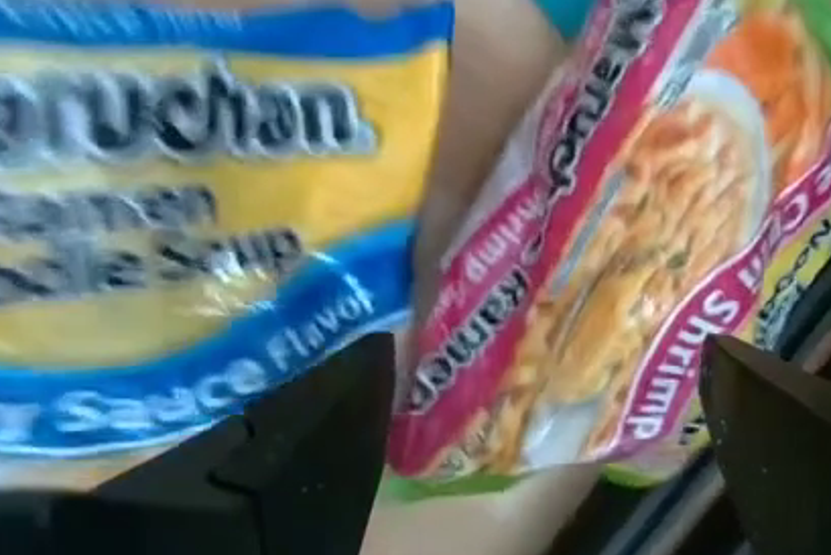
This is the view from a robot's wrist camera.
Putting the soy sauce ramen and the chili shrimp packet seen at (651, 224) in a lunchbox without changing their sideways order in the image, on which side does the soy sauce ramen end up: left or right?
Left
From the camera's view, does putting your hand on the right side of the chili shrimp packet seen at (651, 224) and pushing move the chili shrimp packet seen at (651, 224) toward the soy sauce ramen?
Yes
